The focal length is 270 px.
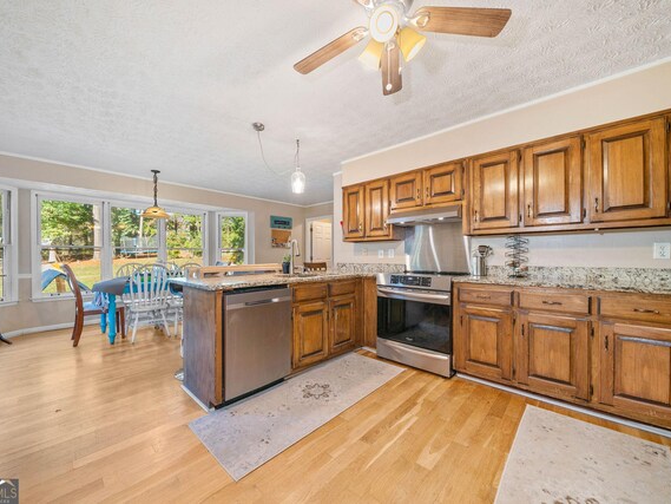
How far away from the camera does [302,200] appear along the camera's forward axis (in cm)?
653

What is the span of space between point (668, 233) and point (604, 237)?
330 millimetres

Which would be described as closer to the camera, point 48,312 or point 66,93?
point 66,93

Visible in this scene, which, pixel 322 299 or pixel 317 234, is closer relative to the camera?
pixel 322 299

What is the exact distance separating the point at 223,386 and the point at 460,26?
2.58 metres

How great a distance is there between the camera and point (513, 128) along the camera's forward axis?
8.75 ft

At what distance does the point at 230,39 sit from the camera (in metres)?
1.67

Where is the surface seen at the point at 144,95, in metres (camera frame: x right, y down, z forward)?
(-1.60, -1.30, 2.19)

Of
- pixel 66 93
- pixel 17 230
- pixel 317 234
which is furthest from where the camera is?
pixel 317 234

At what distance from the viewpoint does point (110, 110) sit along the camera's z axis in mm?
2404

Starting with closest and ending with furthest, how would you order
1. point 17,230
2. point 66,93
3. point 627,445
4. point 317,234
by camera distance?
1. point 627,445
2. point 66,93
3. point 17,230
4. point 317,234

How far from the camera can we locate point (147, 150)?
10.9 ft

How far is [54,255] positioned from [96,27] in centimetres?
412

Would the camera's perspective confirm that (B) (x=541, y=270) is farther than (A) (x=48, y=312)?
No

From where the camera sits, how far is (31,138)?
290 cm

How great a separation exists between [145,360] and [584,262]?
14.3 ft

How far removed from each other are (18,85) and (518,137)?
4.20m

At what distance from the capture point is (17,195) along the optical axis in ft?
12.0

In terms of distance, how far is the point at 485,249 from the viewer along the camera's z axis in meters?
2.90

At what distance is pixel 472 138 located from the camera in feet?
9.48

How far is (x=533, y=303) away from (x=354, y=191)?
237 cm

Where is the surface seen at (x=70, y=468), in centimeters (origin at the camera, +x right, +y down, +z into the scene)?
(-146, 118, 141)

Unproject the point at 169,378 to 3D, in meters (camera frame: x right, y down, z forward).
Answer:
(-1.58, 1.19, 2.50)
